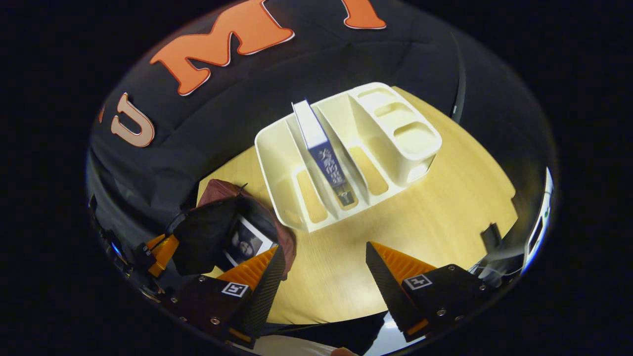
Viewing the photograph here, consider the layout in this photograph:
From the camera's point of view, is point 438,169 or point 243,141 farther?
point 243,141

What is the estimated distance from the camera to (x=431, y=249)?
0.850 feet

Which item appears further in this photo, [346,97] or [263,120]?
[263,120]

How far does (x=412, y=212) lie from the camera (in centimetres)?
31.6

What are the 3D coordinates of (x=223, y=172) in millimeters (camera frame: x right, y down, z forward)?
(-421, -50, 618)

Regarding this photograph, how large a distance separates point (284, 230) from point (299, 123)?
26.8 cm

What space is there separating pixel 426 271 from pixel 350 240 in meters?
0.285

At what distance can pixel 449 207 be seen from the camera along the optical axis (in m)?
0.280

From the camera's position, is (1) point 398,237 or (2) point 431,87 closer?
(1) point 398,237

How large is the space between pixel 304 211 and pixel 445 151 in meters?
0.459

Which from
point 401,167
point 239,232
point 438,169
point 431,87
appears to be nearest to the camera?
point 401,167

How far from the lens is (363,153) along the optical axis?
0.440 m

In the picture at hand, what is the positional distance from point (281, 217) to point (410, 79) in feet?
2.501

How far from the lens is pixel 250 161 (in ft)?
1.982

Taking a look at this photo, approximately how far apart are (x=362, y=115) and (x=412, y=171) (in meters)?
0.181

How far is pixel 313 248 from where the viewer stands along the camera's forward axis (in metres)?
0.364

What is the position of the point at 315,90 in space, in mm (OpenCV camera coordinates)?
(-8, -357, 458)

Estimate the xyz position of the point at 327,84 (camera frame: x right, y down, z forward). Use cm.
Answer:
(3.5, -37.9, 44.7)

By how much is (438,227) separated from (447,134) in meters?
0.336

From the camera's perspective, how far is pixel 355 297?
0.271 metres

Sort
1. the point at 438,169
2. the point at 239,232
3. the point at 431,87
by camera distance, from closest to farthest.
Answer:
the point at 438,169
the point at 239,232
the point at 431,87

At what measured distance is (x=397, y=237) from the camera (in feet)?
1.005

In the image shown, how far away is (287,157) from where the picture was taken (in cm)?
43.4
